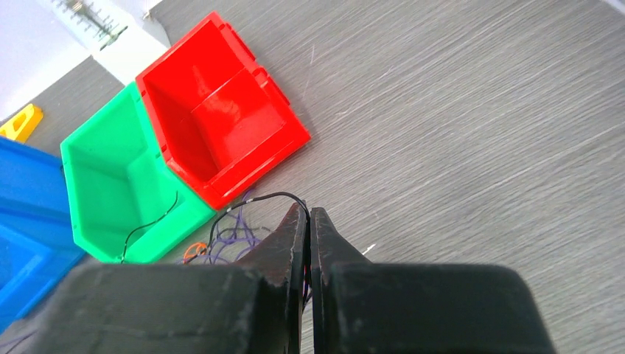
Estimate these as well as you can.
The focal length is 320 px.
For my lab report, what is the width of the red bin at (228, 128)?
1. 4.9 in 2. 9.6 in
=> 1
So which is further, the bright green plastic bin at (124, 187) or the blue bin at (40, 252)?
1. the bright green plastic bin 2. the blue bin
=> 1
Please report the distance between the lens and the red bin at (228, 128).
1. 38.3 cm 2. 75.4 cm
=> 1
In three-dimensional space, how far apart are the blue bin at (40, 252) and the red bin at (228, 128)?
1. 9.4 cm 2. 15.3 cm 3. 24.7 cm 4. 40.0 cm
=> 3
